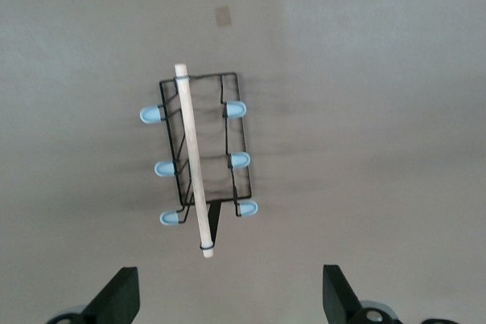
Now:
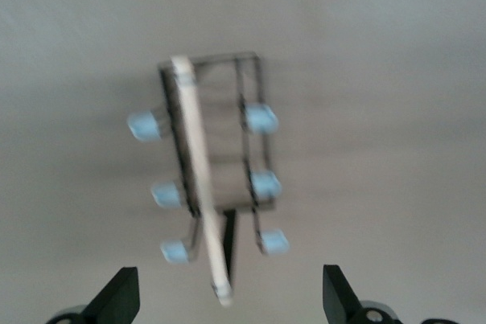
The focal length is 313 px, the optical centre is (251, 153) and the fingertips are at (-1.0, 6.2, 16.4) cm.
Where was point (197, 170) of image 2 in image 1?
[190, 147]
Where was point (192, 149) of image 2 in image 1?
[187, 131]
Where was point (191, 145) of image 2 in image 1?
[186, 129]
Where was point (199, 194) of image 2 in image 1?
[191, 168]
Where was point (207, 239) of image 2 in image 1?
[196, 205]
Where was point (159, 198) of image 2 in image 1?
[158, 169]
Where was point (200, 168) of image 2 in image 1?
[193, 146]
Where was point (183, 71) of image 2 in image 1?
[182, 75]
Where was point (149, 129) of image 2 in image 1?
[154, 115]
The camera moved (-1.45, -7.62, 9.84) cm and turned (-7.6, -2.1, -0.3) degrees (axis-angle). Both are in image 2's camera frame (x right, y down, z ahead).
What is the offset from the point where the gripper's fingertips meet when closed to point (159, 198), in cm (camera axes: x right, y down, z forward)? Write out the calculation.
In image 1: (158, 169)
Lens distortion: small
Corrected for the turn = (158, 169) rotated by (7.6, 2.1, 0.3) degrees = (170, 127)
Parallax in y = 127 - 198 = -71 px
Pixels from centre = 127 - 153 = -26 px
Depth = (focal length × move down - pixels from centre × move ahead) / parallax = (313 × (-7.62) - (-26) × 9.84) / (-71) = (-2385.06 - (-255.84)) / (-71) = -2129.22 / (-71) = 30.0 cm
Right of the camera = (x - centre x) × depth / focal length = (159 - 251) × 30.0 / 313 = -8.8 cm
Down from the camera = (y - centre y) × depth / focal length = (198 - 153) × 30.0 / 313 = 4.3 cm
From the fingertips = (right, down, depth) - fingertips = (-8.8, 4.3, 30.0) - (-1.0, 6.2, 16.4) = (-7.8, -1.9, 13.6) cm
If I closed now, would that point be between the fingertips? no
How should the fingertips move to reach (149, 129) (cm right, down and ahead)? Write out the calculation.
In image 1: (154, 115)
Lens distortion: small
Corrected for the turn = (154, 115) rotated by (7.6, 2.1, 0.3) degrees = (164, 72)
Parallax in y = 72 - 129 = -57 px
Pixels from centre = 72 - 153 = -81 px
Depth = (focal length × move down - pixels from centre × move ahead) / parallax = (313 × (-7.62) - (-81) × 9.84) / (-57) = (-2385.06 - (-797.04)) / (-57) = -1588.02 / (-57) = 27.9 cm
Right of the camera = (x - centre x) × depth / focal length = (149 - 251) × 27.9 / 313 = -9.1 cm
Down from the camera = (y - centre y) × depth / focal length = (129 - 153) × 27.9 / 313 = -2.1 cm
From the fingertips = (right, down, depth) - fingertips = (-9.1, -2.1, 27.9) - (-1.0, 6.2, 16.4) = (-8.1, -8.3, 11.5) cm
If I closed now, would that point be between the fingertips? no
